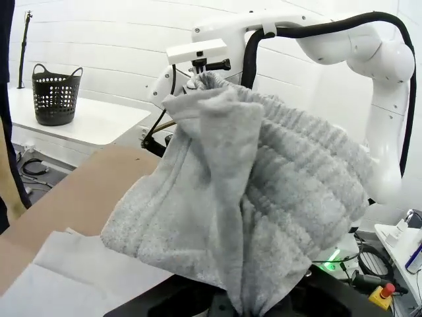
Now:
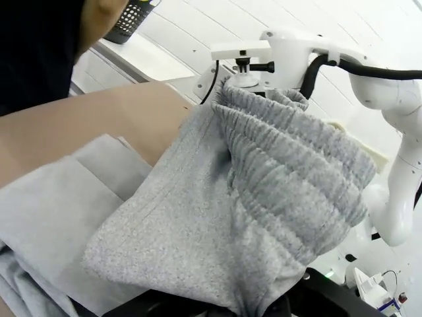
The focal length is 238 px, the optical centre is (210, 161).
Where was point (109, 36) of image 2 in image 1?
[55, 121]
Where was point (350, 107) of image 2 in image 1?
[317, 72]
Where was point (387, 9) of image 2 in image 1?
out of view
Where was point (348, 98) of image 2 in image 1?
[311, 63]
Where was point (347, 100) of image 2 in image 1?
[311, 66]
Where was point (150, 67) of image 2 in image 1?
[100, 132]
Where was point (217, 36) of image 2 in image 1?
[163, 64]
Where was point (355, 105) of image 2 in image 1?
[320, 67]
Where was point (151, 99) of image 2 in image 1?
[99, 171]
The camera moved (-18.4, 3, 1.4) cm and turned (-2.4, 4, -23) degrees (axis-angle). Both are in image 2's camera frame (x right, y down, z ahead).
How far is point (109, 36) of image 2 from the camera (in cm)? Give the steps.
In image 1: (55, 121)
Lens distortion: too large to triangulate
Estimated depth ≈ 74.3 cm
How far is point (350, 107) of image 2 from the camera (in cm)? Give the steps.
In image 1: (317, 72)
Lens distortion: too large to triangulate
Estimated depth ≈ 161.3 cm
